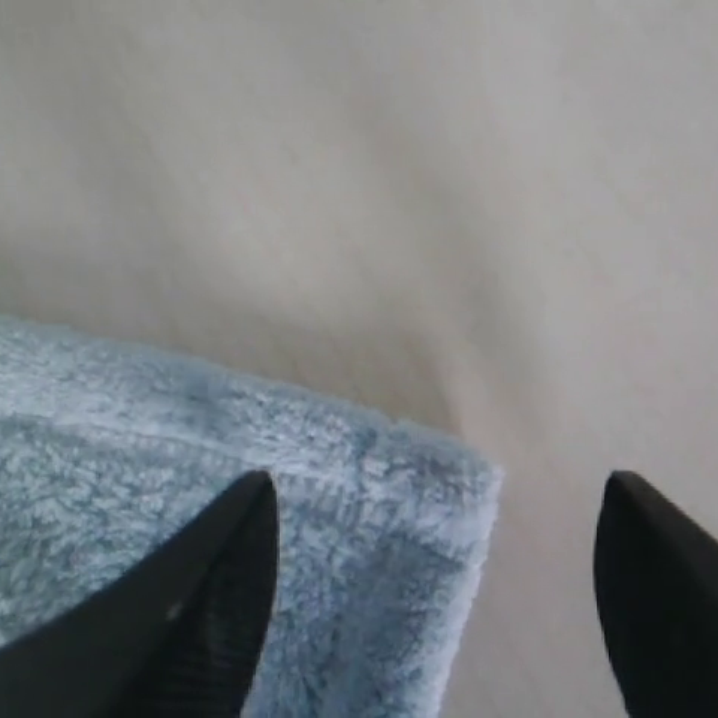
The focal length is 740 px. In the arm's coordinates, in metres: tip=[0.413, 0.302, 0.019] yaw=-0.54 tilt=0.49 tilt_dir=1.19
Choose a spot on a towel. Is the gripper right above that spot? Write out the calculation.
Towel: at (103, 442)
Where the gripper would land: (445, 516)
Error right in the image: about -0.056 m
Error up in the image: about 0.012 m
Image right, in the arm's axes = (cos(yaw), sin(yaw)) = (cos(-0.54), sin(-0.54)) = (0.858, -0.514)
Image up, in the arm's axes = (-sin(yaw), cos(yaw)) = (0.514, 0.858)
Move = error right * image right + error up * image up = -0.056 * (0.858, -0.514) + 0.012 * (0.514, 0.858) = (-0.042, 0.039) m
New position = tip + move = (0.413, 0.302) + (-0.042, 0.039) = (0.371, 0.341) m
Distance to move = sqrt((-0.042)^2 + 0.039^2) = 0.057 m
Lined up (within 0.02 m)? 0.057 >= 0.02, so no
